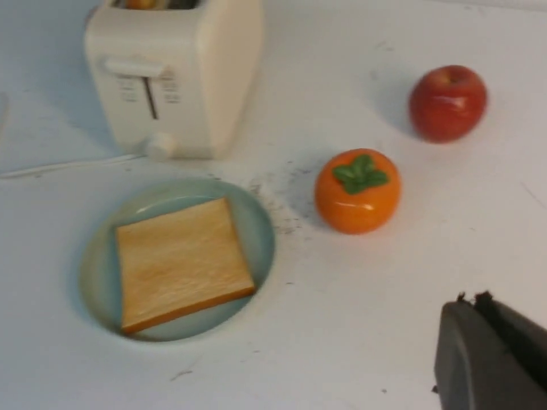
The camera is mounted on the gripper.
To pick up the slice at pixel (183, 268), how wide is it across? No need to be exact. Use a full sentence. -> From the image, the width of the slice at pixel (183, 268) is estimated at 11 centimetres.
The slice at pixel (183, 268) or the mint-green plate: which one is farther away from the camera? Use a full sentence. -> Comparing the mint-green plate and the slice at pixel (183, 268), the more distant object is the mint-green plate.
